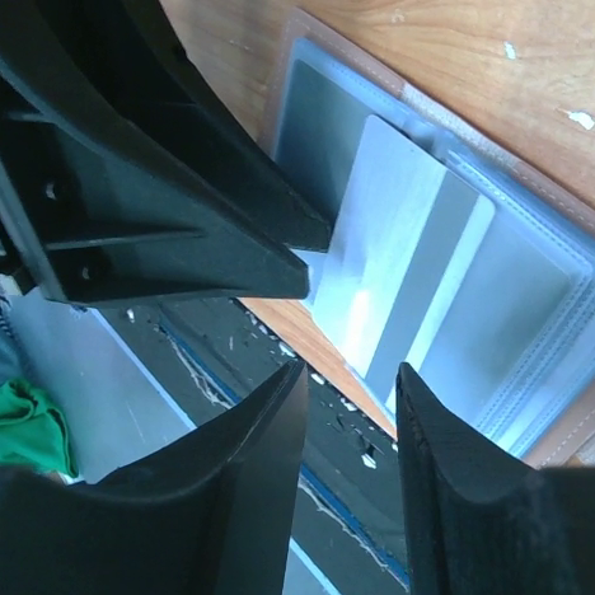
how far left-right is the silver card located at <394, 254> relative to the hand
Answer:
right: 1.4 cm
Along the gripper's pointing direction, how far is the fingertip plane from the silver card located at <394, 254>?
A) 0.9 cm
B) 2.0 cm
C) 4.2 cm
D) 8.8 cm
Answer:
C
